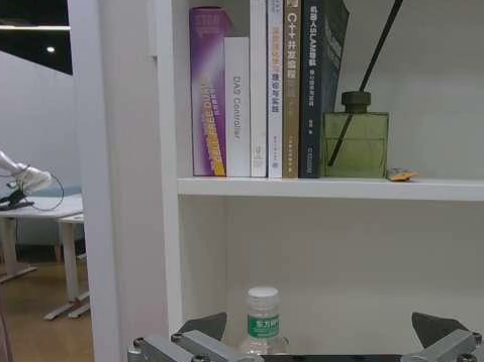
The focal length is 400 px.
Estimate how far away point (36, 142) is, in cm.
391.9
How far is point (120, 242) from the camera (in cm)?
73.5
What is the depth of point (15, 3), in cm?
406.9
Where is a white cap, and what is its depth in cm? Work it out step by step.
Position in the image: (263, 298)
Edges: (248, 298), (279, 298)
Size in the image = 279 − 248 = 31 px
Physical size ≈ 3.9 cm
Distance = focal length × physical size / size in the image = 400 × 3.9 / 31 = 50.3 cm
